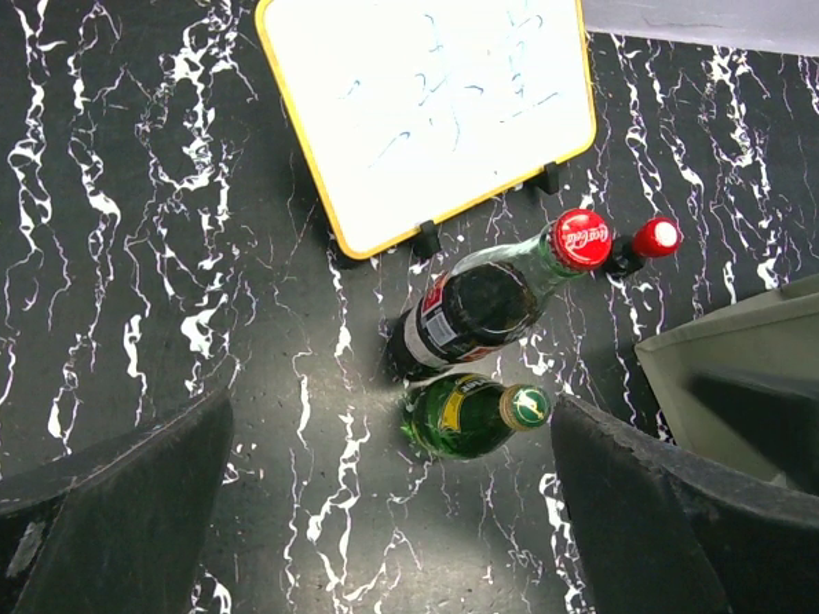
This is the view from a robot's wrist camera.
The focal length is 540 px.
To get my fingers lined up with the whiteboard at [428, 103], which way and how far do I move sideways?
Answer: 2.7 cm right, roughly.
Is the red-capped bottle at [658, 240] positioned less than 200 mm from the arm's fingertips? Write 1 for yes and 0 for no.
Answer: 0
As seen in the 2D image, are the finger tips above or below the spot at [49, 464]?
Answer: The finger tips appear above the spot at [49, 464] in the 2D image.
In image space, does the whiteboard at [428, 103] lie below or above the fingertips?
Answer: In the shot, the whiteboard at [428, 103] is above the fingertips.
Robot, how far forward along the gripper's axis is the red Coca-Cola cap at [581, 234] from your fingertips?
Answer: Approximately 9.7 cm.
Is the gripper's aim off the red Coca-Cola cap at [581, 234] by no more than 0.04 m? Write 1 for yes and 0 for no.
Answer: 0
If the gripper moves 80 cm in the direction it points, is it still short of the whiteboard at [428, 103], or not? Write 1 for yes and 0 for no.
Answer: 0
